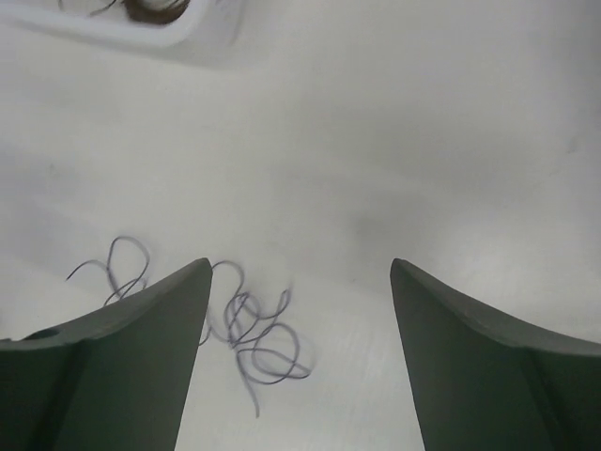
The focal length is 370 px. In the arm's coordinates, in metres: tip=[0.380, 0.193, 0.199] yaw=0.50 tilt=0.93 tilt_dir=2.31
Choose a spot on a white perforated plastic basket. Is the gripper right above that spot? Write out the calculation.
White perforated plastic basket: pixel (111, 25)
Spot straight below the gripper: (363, 251)
Offset right in the picture ≈ -0.234 m
Offset up in the picture ≈ 0.217 m
Picture right, in the arm's axes = (cos(yaw), sin(yaw)) = (cos(0.50), sin(0.50)) = (0.878, 0.479)
Picture up, in the arm's axes = (-sin(yaw), cos(yaw)) = (-0.479, 0.878)
Move = offset right * picture right + offset up * picture up = -0.234 * (0.878, 0.479) + 0.217 * (-0.479, 0.878) = (-0.309, 0.078) m
New position = tip + move = (0.380, 0.193) + (-0.309, 0.078) = (0.071, 0.271) m
Length of the move = sqrt((-0.309)^2 + 0.078^2) = 0.319 m
Lined up (within 0.02 m)? 0.319 >= 0.02, so no
